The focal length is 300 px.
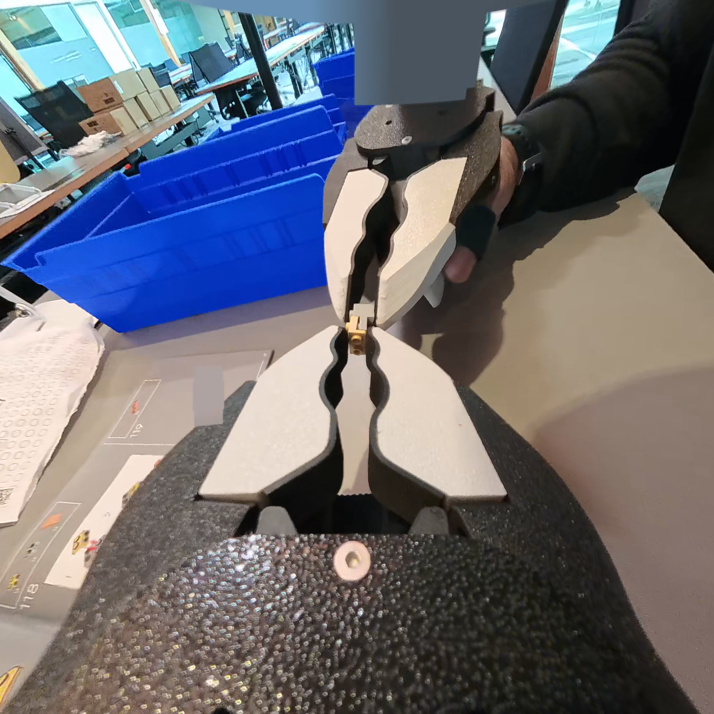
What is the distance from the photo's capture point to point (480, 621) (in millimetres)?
43

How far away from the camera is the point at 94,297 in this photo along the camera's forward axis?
288 mm

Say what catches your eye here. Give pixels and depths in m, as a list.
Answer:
- grey table (579, 347): 0.194 m
- small tan plastic brick (356, 340): 0.132 m

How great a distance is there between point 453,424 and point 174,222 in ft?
0.840

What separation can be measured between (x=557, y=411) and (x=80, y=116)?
3273 mm

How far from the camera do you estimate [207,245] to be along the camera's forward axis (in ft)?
0.824

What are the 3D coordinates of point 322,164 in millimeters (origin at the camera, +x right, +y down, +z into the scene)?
(-44, -245, 382)

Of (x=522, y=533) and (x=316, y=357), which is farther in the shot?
(x=316, y=357)

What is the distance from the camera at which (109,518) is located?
186mm

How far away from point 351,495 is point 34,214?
188.4cm

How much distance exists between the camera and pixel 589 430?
0.162 meters

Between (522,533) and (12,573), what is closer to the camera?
(522,533)

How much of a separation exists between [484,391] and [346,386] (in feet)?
0.305

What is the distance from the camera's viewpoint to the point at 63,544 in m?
0.180

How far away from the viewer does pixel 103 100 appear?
2.007 m

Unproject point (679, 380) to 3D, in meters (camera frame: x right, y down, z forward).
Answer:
(0.180, 0.013, 0.167)

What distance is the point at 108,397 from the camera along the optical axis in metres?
0.272

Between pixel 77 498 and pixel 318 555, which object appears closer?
pixel 318 555
